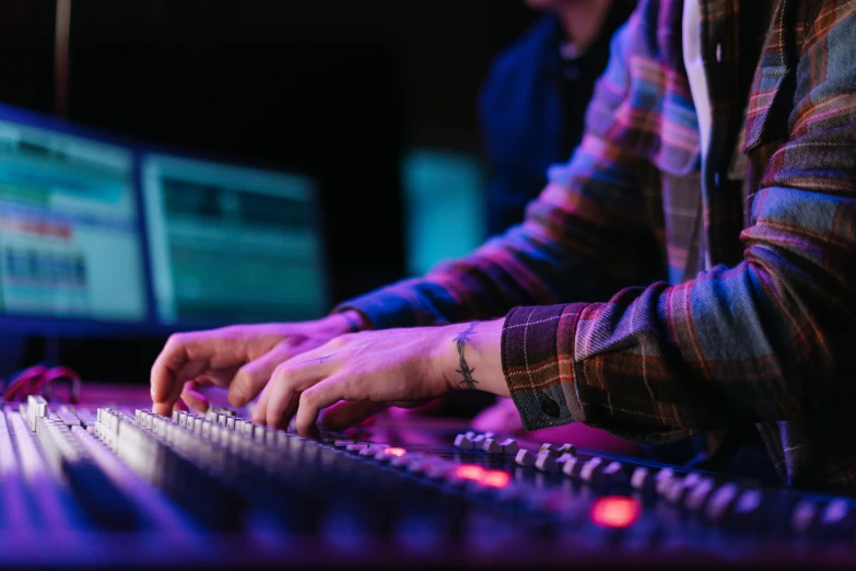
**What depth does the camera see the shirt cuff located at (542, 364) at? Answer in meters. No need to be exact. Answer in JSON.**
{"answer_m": 1.1}

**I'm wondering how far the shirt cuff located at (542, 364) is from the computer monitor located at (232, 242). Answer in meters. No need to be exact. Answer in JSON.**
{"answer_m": 1.2}

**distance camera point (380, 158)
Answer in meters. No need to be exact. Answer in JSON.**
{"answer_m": 2.9}

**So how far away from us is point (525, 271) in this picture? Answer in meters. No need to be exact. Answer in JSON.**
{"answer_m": 1.7}

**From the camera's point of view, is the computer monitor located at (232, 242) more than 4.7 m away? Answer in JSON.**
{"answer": false}

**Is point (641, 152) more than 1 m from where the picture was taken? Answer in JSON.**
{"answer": true}

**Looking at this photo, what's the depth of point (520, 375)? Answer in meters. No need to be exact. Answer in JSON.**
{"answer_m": 1.2}

